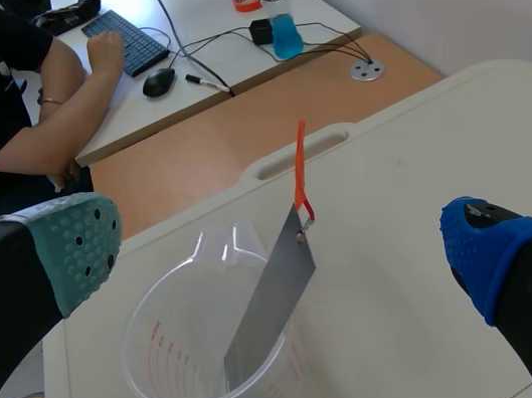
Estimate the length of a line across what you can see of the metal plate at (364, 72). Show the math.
Physical size ≈ 7.2 cm
Opposite edges: (350, 70), (384, 70)
Size in pixels = 384 − 350 = 34 px
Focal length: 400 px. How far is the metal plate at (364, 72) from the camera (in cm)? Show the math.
Distance = focal length × physical size ÷ size in pixels = 400 × 7.2 ÷ 34 = 84.7 cm
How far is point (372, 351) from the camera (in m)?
0.267
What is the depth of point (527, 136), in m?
0.356
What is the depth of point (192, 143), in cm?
78.5
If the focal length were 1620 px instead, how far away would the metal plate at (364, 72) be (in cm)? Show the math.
Distance = focal length × physical size ÷ size in pixels = 1620 × 7.2 ÷ 34 = 343.1 cm
